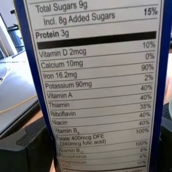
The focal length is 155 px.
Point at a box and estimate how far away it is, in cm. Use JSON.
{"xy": [96, 86], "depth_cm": 6.1}
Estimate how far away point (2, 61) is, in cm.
418.7
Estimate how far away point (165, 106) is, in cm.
30.4
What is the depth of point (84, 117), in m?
0.066
